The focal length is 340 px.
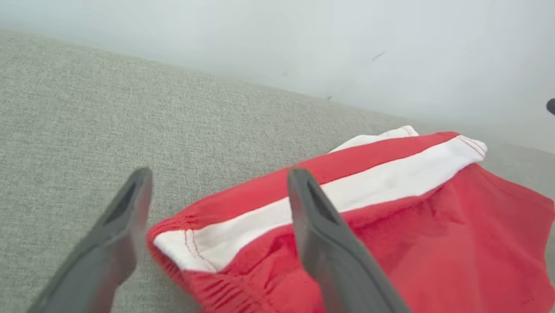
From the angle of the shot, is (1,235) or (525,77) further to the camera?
(525,77)

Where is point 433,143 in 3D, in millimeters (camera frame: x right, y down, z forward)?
(124, -11, 300)

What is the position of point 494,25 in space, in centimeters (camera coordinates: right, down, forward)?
(28.3, -17.3, 49.1)

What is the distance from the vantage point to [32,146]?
0.504ft

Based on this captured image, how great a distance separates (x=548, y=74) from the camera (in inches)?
23.27

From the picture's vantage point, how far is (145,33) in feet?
1.242

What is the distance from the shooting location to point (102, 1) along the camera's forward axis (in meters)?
0.338

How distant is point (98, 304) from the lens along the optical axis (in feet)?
0.205

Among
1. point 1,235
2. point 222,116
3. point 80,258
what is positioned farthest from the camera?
point 222,116

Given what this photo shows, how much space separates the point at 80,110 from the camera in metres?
0.182

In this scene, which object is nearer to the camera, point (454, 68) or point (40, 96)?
point (40, 96)

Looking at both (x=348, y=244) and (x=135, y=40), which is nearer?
(x=348, y=244)

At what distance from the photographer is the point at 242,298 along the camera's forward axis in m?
0.122

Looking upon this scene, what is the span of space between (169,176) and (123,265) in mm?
108

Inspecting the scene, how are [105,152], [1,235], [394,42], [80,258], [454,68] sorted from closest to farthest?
[80,258]
[1,235]
[105,152]
[394,42]
[454,68]

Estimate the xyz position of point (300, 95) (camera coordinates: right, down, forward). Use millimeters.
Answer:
(20, -57, 323)

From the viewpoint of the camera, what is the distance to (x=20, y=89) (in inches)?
6.84

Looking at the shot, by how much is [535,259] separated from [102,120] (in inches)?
11.85

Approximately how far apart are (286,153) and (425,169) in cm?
10.1

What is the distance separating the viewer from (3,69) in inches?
7.06

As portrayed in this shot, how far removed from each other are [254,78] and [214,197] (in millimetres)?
329

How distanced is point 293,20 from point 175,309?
36.2 cm

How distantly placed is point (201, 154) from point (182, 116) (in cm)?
3.5
